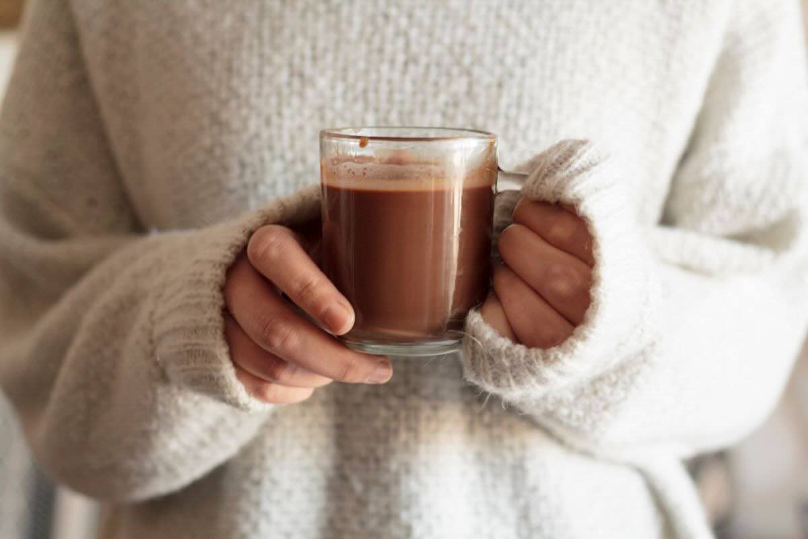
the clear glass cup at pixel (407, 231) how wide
7.4 centimeters.
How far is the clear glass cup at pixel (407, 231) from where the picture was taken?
40.7 centimeters.
